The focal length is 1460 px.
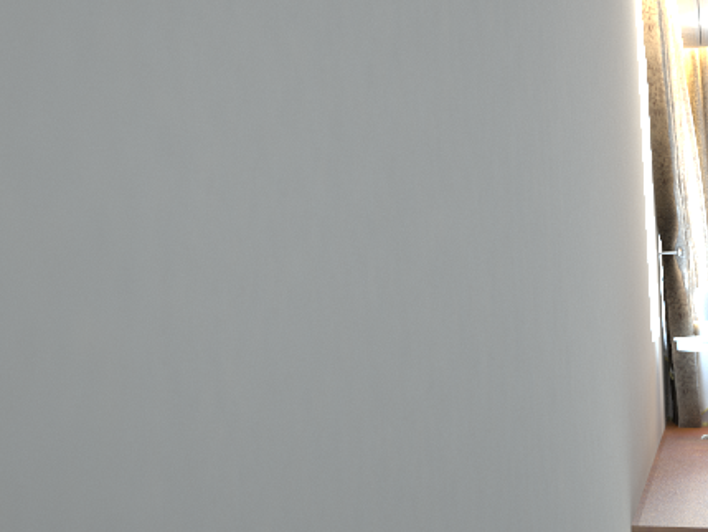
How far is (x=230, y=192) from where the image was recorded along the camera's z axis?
4.94 feet

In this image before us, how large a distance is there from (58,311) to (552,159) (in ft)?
12.0

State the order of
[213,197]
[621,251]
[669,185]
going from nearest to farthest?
[213,197], [621,251], [669,185]

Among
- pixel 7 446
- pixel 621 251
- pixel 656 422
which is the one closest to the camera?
pixel 7 446

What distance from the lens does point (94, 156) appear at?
1169 millimetres

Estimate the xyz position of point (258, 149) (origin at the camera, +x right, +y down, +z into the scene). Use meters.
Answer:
(-0.11, -0.13, 1.61)

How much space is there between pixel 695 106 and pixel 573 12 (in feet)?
43.5

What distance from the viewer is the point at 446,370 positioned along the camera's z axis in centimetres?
270

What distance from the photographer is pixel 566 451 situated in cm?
470

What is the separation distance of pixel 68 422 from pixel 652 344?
401 inches

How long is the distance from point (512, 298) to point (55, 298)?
102 inches

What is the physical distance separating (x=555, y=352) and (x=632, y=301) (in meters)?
4.35

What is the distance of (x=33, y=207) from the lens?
3.48ft

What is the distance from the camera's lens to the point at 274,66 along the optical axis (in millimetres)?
1677

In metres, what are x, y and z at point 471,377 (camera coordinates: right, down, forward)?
(0.23, 0.22, 2.96)

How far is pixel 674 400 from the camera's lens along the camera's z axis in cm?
1287

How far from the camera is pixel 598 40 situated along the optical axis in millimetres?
6909

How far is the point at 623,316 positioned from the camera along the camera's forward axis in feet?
25.5

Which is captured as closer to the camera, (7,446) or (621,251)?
(7,446)

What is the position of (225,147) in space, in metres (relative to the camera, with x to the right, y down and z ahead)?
(-0.13, -0.12, 1.49)

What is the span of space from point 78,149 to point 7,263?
0.15 meters

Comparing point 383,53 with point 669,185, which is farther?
point 669,185

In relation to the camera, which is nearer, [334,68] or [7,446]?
[7,446]
